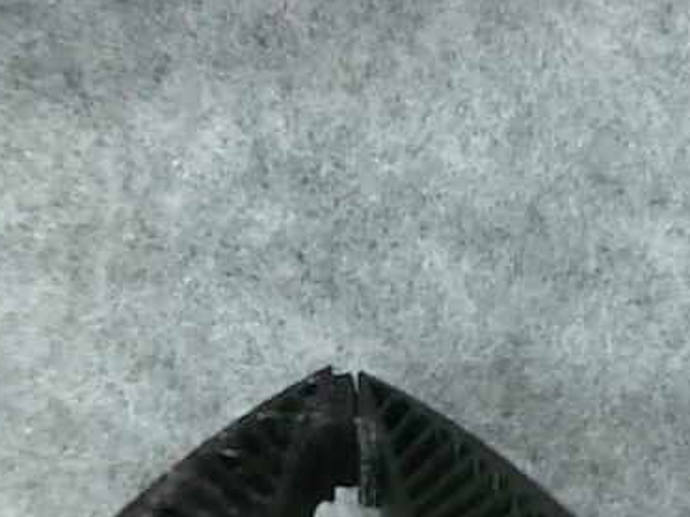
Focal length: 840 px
Q1. Work out how far point (x=328, y=339) is from the camera's viewpoint.
A1. Point (x=328, y=339) is at a depth of 5 inches.

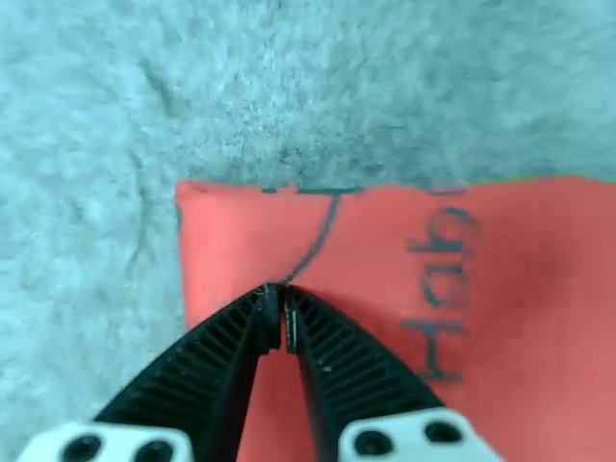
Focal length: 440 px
Q2. Work out how far point (x=509, y=33) is from the camera's viewpoint.
A2. Point (x=509, y=33) is at a depth of 5 inches.

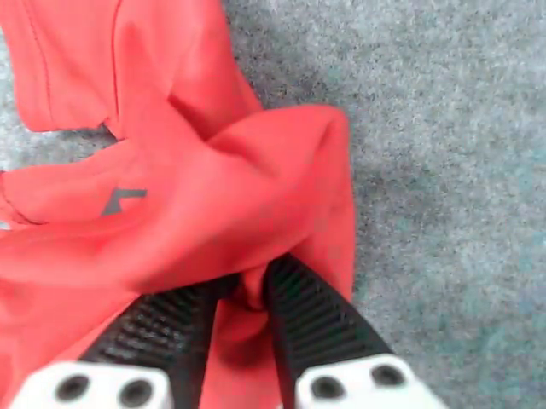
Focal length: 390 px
Q3. Work out how far point (x=207, y=279) is from the camera's viewpoint.
A3. Point (x=207, y=279) is at a depth of 4 inches.

